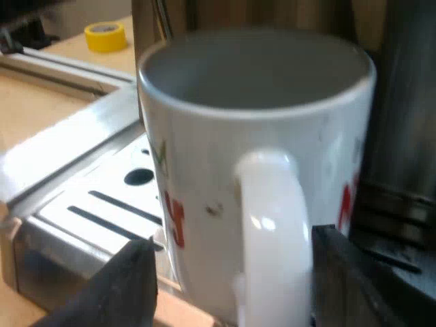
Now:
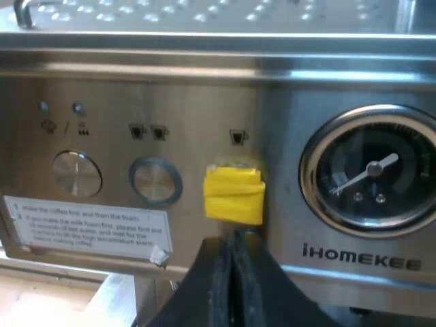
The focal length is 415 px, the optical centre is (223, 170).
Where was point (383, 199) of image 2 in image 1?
out of view
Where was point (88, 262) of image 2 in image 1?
out of view
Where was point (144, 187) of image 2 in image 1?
out of view
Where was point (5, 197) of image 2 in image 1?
out of view
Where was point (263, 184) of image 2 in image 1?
out of view
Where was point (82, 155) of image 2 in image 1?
out of view
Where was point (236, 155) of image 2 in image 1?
out of view
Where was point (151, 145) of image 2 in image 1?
out of view
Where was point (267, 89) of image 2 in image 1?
out of view
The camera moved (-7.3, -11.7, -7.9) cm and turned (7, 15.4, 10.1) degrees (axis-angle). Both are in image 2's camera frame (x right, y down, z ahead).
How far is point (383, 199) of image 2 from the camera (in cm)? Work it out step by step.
In image 1: out of view, so can't triangulate
Estimated depth ≈ 13.6 cm
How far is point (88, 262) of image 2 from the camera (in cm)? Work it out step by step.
In image 1: out of view, so can't triangulate
Estimated depth ≈ 17.8 cm
